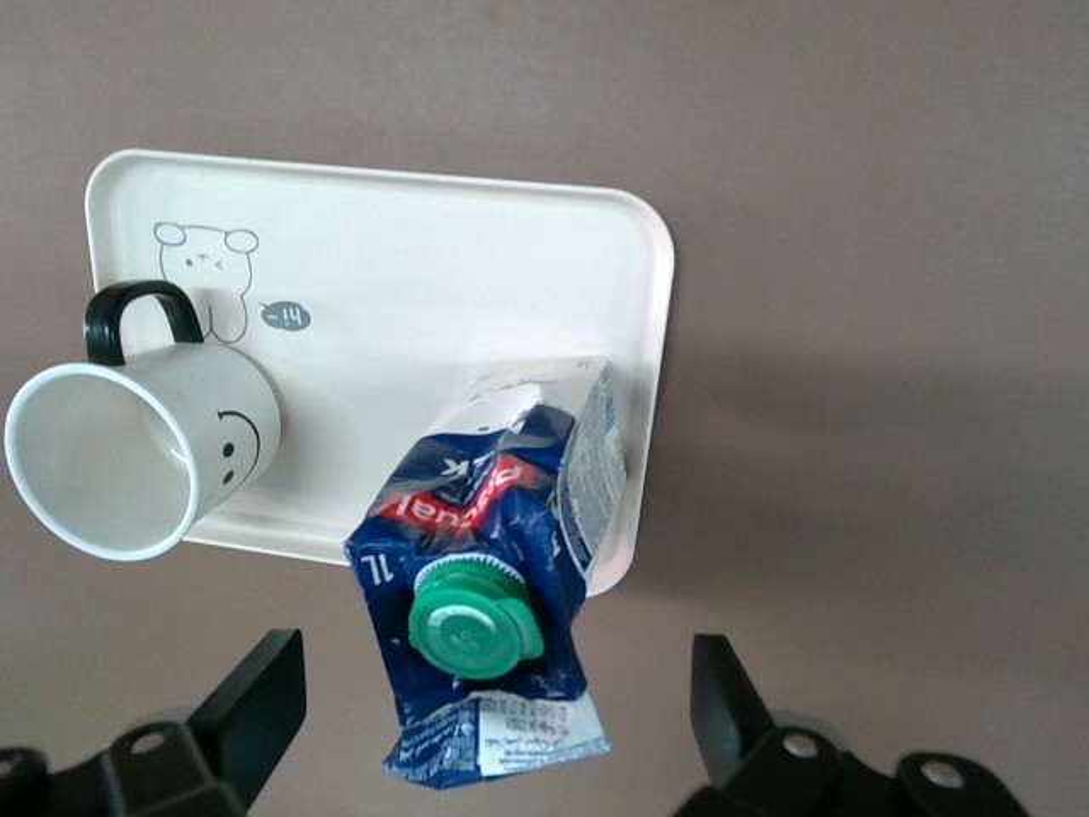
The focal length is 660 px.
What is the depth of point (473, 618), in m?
0.17
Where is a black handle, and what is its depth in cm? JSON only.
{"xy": [108, 305], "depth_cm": 29.3}
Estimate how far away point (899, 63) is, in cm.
28.9
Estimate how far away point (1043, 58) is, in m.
0.28
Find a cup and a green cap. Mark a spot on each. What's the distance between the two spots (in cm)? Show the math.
Cup: pixel (126, 450), depth: about 35.8 cm
Green cap: pixel (473, 628), depth: about 16.6 cm
Offset in the image plane: about 21.5 cm
Depth offset = 35.8 - 16.6 = 19.2 cm
Total distance = sqrt(offset in the image plane^2 + depth offset^2) = sqrt(21.5^2 + 19.2^2) = 28.8 cm
